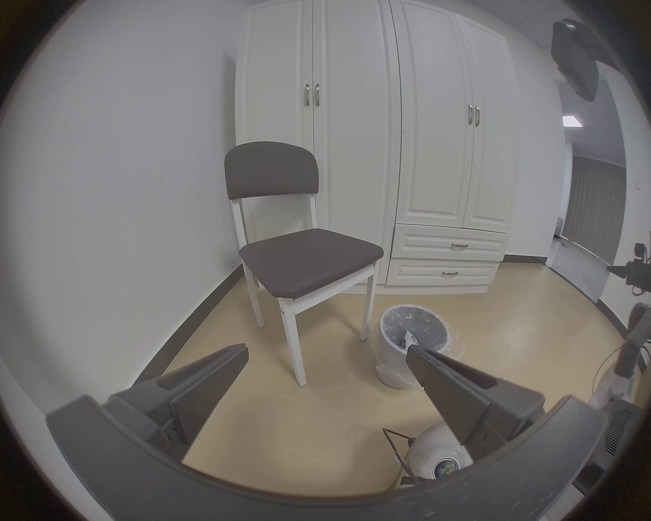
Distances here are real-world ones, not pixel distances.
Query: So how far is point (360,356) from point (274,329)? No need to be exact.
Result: approx. 17 inches
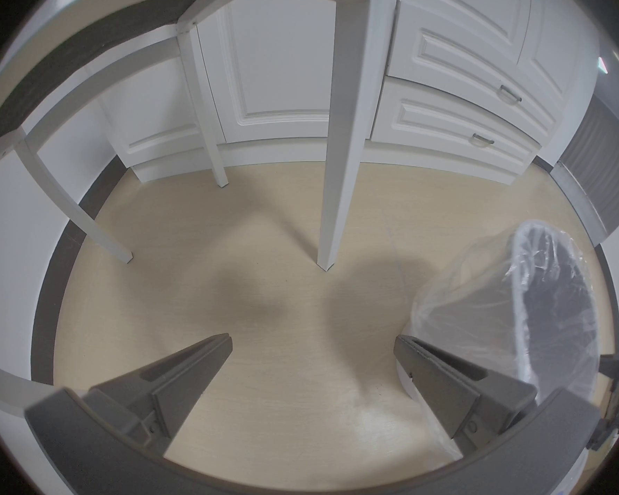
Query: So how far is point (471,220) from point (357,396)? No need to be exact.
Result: approx. 22 inches
